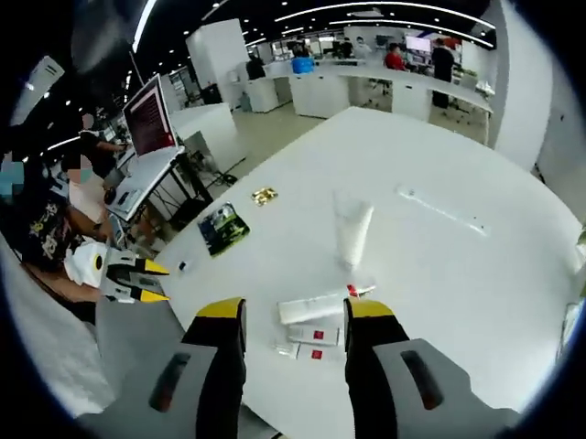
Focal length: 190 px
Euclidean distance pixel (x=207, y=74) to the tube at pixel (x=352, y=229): 483.1 cm
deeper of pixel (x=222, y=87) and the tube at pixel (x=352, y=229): pixel (x=222, y=87)
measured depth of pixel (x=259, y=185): 57.9 cm
